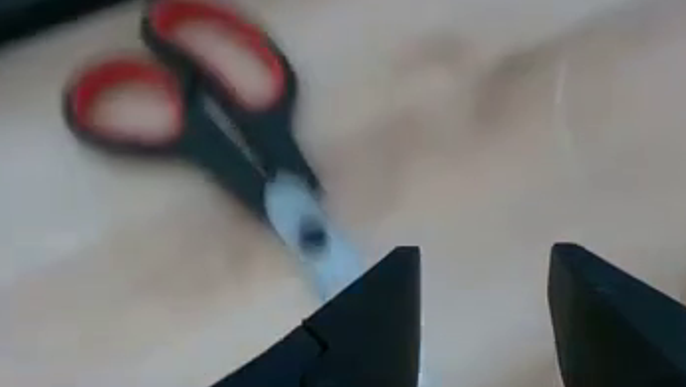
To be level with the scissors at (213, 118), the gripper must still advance 0.121 meters.
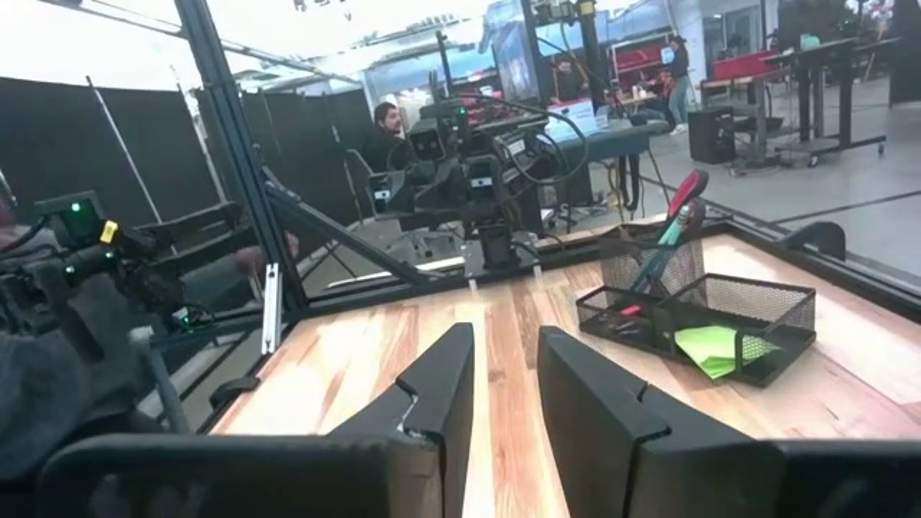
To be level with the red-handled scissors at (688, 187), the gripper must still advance 0.380 meters.
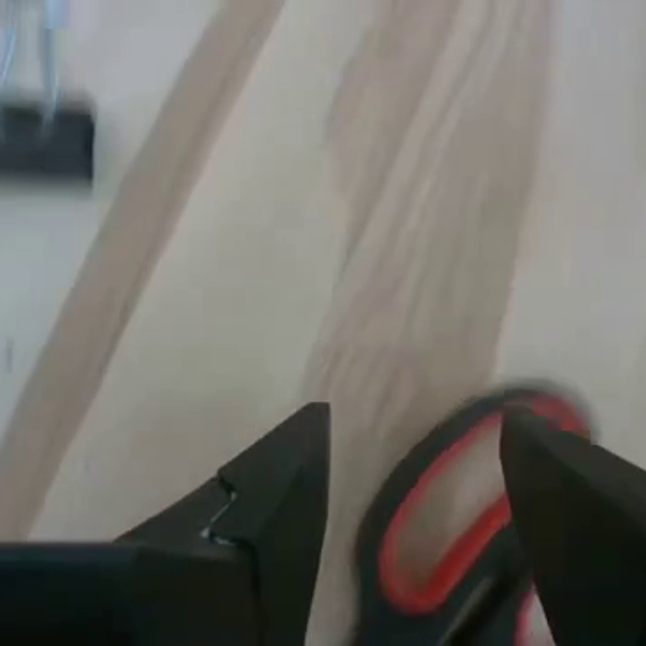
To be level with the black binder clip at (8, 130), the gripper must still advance 0.044 meters.
